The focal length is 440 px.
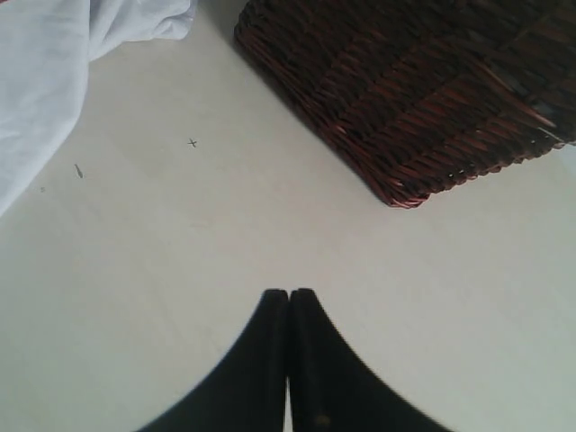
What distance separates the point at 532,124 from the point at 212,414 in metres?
0.325

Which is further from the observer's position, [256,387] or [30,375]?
[30,375]

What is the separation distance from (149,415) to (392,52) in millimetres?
342

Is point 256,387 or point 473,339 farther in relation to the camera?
point 473,339

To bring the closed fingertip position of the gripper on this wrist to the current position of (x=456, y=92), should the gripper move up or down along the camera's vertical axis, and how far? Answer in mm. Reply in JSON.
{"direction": "up", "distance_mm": 114}

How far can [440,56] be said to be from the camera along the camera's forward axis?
324 millimetres

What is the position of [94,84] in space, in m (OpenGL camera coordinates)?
(-0.182, 0.109, -0.425)

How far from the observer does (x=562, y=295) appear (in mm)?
536

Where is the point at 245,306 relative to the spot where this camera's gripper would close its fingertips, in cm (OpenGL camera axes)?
(-3.9, -6.4, -28.3)

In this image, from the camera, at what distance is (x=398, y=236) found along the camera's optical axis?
485 mm

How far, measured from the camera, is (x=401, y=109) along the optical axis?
38.5cm

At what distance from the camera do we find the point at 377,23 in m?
0.343

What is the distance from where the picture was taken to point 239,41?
0.474m

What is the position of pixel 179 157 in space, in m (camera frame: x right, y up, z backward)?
(-0.103, 0.039, -0.429)

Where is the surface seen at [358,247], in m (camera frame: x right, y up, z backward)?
(0.075, -0.051, -0.463)

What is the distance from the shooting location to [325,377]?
0.076 metres

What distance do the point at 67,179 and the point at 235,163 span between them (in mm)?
152

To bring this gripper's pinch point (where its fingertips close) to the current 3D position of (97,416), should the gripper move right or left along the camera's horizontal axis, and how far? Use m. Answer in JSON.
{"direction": "left", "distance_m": 0.144}

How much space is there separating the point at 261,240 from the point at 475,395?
10.53 inches

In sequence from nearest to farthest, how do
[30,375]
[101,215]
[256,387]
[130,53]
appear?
[256,387], [30,375], [101,215], [130,53]

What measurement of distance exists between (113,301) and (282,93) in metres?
0.268

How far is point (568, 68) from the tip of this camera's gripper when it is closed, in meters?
0.257

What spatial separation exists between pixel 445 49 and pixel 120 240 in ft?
0.989

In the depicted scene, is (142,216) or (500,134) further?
(142,216)

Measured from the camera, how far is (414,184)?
45.2 cm

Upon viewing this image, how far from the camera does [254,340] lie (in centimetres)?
8.9

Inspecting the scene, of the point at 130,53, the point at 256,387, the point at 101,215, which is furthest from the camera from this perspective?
the point at 130,53
